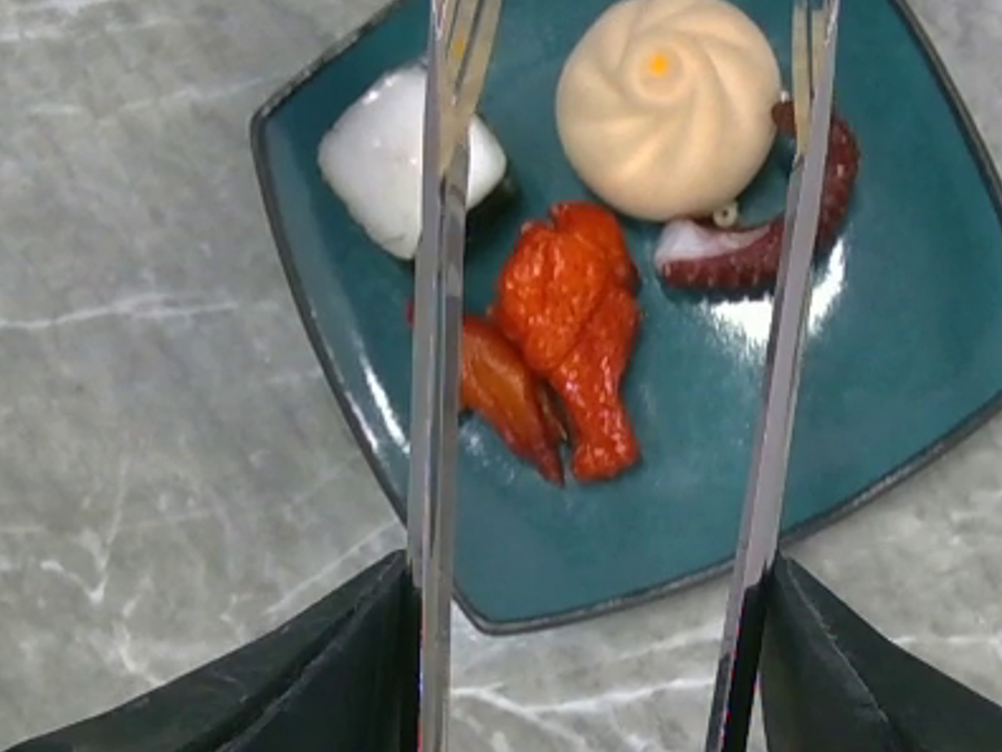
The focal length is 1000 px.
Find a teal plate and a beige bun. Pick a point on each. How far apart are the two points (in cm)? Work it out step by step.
Teal plate: at (927, 332), depth ≈ 25.9 cm
Beige bun: at (669, 84), depth ≈ 24.3 cm
Gap in the image plane ≈ 9.0 cm
Depth gap = 25.9 − 24.3 = 1.6 cm
Distance = √(gap in the image plane² + depth gap²) = √(9.0² + 1.6²) = 9.1 cm
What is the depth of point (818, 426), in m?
0.265
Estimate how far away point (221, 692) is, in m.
0.092
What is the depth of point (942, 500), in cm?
27.6
